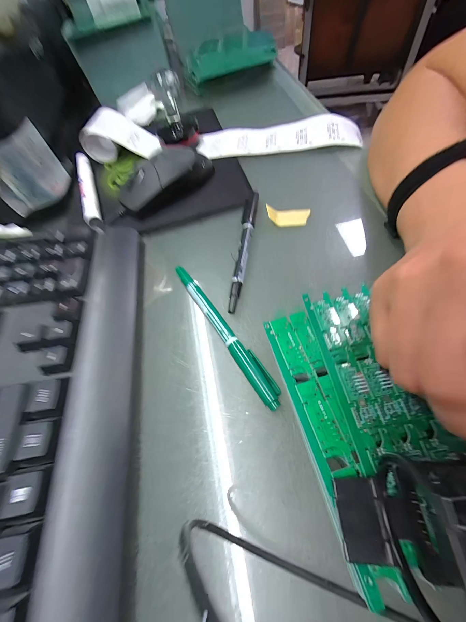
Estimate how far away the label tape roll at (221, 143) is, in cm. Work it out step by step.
Endpoints: (79, 134), (360, 134)
True size ≈ 35.8 cm
Size in the image = 360 - 79 = 281 px
Focal length ≈ 240 px
Depth = focal length · true size / size in the image = 240 · 35.8 / 281 = 30.6 cm
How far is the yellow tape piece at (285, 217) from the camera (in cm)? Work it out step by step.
Endpoints: (266, 208), (310, 213)
True size ≈ 4.4 cm
Size in the image = √((310 - 266)² + (213 - 208)²) = 44 px
Depth = focal length · true size / size in the image = 240 · 4.4 / 44 = 24.0 cm
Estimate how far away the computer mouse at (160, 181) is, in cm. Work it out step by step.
Endpoints: (120, 206), (208, 158)
True size ≈ 10.9 cm
Size in the image = √((208 - 120)² + (206 - 158)²) = 100 px
Depth = focal length · true size / size in the image = 240 · 10.9 / 100 = 26.2 cm
